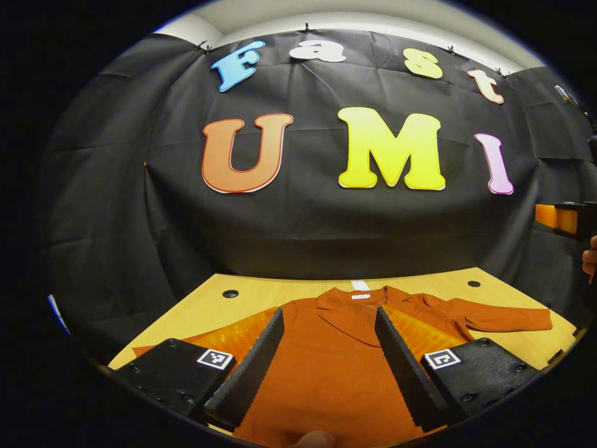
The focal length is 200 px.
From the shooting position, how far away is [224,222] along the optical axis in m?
0.628

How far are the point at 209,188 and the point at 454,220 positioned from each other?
0.829 meters

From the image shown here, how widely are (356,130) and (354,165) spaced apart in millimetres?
136

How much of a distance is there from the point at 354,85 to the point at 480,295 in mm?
890

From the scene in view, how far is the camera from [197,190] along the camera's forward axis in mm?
622

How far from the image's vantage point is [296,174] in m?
0.578

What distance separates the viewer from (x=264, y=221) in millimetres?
607

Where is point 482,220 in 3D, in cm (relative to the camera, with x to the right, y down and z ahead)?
(64.7, -2.2, 48.3)

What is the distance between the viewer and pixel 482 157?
451mm

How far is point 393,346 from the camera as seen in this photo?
8.3cm

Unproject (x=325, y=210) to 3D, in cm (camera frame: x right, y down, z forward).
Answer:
(7.8, -4.5, 57.5)

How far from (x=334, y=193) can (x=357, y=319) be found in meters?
0.394

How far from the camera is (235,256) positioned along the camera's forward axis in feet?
2.182

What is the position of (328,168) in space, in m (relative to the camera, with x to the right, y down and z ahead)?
(0.085, -0.186, 0.562)

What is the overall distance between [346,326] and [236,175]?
0.574m

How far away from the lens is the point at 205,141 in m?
0.608

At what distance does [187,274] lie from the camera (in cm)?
70.2

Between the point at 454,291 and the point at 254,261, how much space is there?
0.658 m
